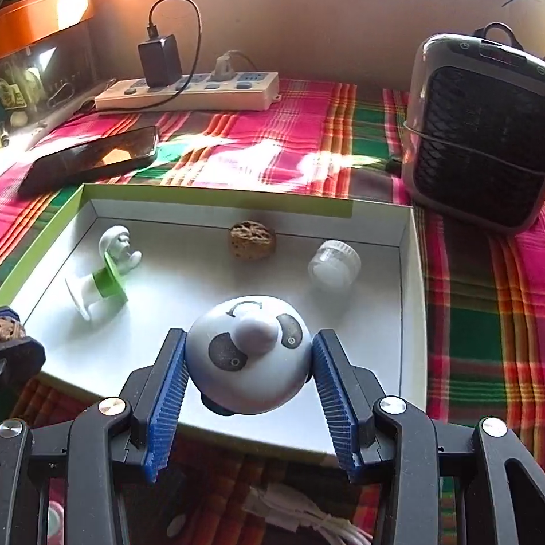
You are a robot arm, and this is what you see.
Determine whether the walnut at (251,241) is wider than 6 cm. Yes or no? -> no
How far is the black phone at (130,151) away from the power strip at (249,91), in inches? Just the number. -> 6.0
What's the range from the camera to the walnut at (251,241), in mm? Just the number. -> 206
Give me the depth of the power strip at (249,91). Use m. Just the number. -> 0.377
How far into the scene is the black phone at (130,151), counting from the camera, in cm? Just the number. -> 33.0
